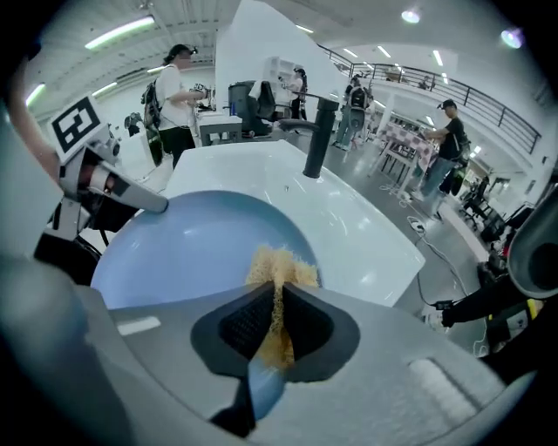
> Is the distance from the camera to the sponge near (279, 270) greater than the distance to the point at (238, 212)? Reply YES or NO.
NO
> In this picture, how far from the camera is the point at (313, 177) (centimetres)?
31.0cm
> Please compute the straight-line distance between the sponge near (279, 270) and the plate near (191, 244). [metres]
0.118m
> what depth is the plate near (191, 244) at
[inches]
5.8in
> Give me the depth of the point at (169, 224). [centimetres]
15.0cm
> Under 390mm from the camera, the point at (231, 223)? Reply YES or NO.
YES
